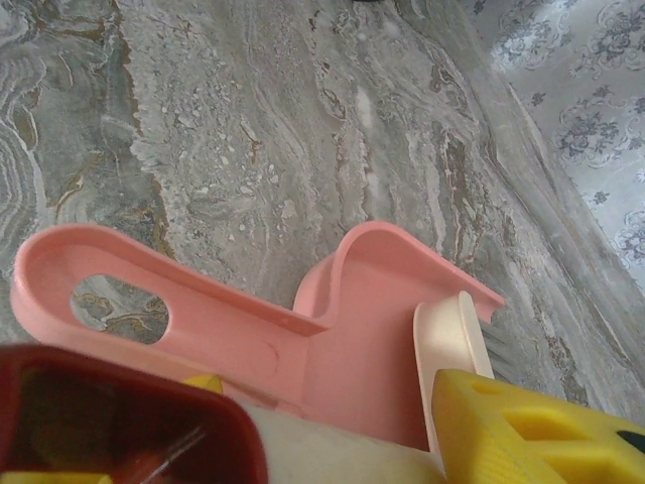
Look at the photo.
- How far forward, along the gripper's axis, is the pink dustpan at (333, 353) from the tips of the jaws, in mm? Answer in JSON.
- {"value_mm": 51}
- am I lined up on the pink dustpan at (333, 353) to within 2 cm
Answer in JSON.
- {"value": false}
